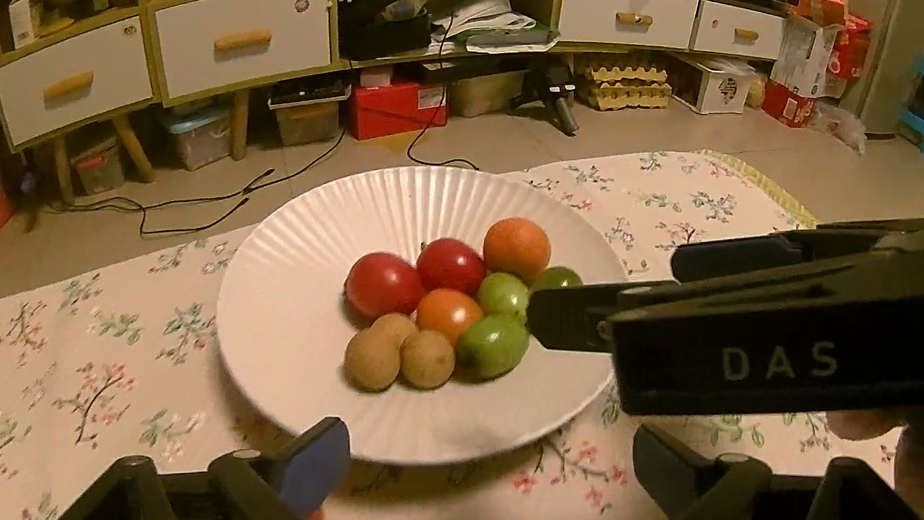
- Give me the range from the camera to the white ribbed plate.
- Around 9.6 inches.
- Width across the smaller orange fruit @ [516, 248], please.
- Around 1.4 inches.
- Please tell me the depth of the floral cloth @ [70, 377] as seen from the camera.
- Around 8.8 inches.
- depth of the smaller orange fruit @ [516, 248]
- Around 10.5 inches.
